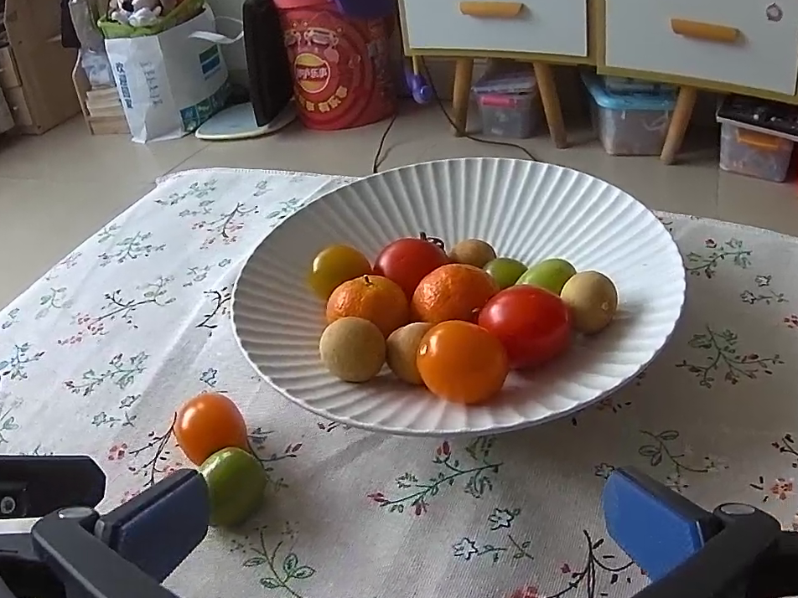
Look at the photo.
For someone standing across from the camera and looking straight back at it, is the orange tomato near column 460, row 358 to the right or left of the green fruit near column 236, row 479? Left.
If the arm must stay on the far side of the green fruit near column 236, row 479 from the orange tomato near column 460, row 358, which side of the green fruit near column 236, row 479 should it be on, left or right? Left.
